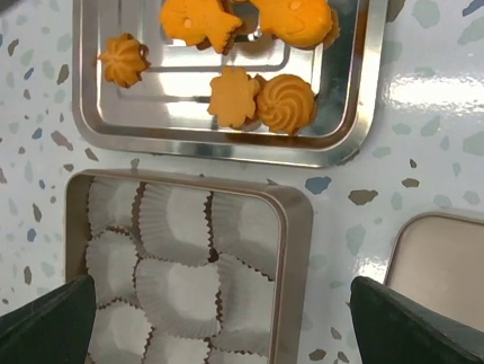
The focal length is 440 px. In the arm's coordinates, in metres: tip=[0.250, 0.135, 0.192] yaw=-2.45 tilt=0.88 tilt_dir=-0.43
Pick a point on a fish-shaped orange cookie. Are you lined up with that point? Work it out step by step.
Fish-shaped orange cookie: pixel (193, 18)
Where the gripper would land if it went straight down: (347, 233)
Error right in the image ≈ -0.109 m
Error up in the image ≈ 0.154 m
Image right, in the arm's axes = (cos(yaw), sin(yaw)) = (cos(-2.45), sin(-2.45)) = (-0.770, -0.638)
Image up, in the arm's axes = (-sin(yaw), cos(yaw)) = (0.638, -0.770)
Move = error right × image right + error up × image up = -0.109 × (-0.770, -0.638) + 0.154 × (0.638, -0.770) = (0.182, -0.049) m
Goal = tip + move = (0.250, 0.135) + (0.182, -0.049) = (0.432, 0.086) m
Distance to move = √(0.182² + (-0.049)²) = 0.188 m
Lined up (within 0.02 m)? 0.188 ≥ 0.02, so no
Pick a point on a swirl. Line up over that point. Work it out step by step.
Swirl: pixel (286, 99)
Where the gripper would land if it went straight down: (347, 233)
Error right in the image ≈ -0.039 m
Error up in the image ≈ 0.091 m
Image right, in the arm's axes = (cos(yaw), sin(yaw)) = (cos(-2.45), sin(-2.45)) = (-0.770, -0.638)
Image up, in the arm's axes = (-sin(yaw), cos(yaw)) = (0.638, -0.770)
Move = error right × image right + error up × image up = -0.039 × (-0.770, -0.638) + 0.091 × (0.638, -0.770) = (0.088, -0.045) m
Goal = tip + move = (0.250, 0.135) + (0.088, -0.045) = (0.338, 0.090) m
Distance to move = √(0.088² + (-0.045)²) = 0.099 m
Lined up before moving (within 0.02 m)? 0.099 ≥ 0.02, so no
